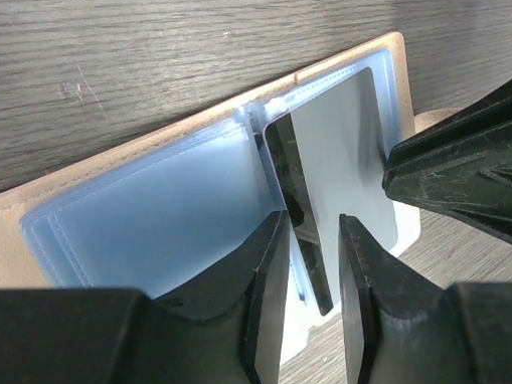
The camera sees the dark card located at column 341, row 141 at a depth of 16.3cm.
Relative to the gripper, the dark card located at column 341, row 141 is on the right.
